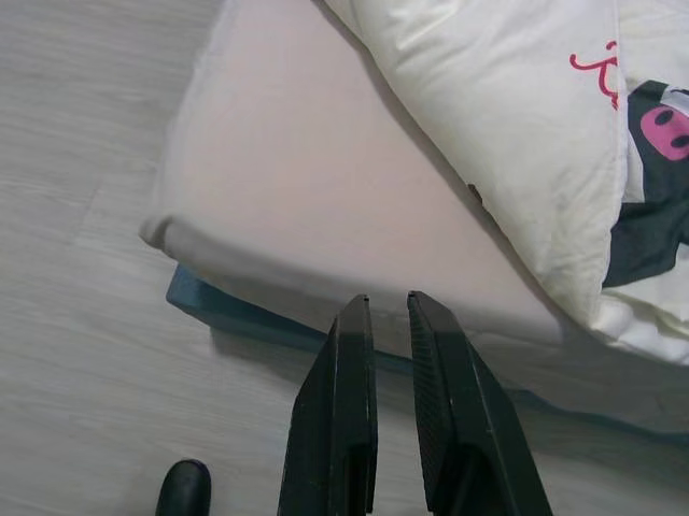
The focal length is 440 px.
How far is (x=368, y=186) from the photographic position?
350mm

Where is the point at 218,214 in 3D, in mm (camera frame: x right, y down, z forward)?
(-98, -27, 332)

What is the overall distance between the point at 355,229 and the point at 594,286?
16.7cm

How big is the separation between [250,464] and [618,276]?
0.57 meters

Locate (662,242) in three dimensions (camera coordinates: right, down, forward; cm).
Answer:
(20.5, -0.4, 28.3)

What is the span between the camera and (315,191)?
34.5 centimetres

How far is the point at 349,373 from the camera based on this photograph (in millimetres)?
78

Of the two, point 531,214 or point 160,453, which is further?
point 160,453

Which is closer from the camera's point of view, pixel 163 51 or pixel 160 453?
pixel 160 453

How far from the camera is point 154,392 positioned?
2.201ft

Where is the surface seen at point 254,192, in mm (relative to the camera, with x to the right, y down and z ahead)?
(-72, -44, 341)

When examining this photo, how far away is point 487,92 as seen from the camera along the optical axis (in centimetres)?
30.2

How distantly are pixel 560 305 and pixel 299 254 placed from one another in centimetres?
18.8

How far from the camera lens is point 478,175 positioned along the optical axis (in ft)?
1.02

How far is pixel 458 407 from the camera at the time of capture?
72mm

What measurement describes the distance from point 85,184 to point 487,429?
923mm

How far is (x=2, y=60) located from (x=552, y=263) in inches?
43.03

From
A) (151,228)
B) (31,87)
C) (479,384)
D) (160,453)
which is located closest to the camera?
(479,384)

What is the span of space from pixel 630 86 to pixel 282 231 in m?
0.28

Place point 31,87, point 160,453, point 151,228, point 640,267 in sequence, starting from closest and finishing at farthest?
point 640,267 → point 151,228 → point 160,453 → point 31,87

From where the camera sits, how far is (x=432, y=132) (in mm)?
327

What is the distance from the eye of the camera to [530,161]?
293mm
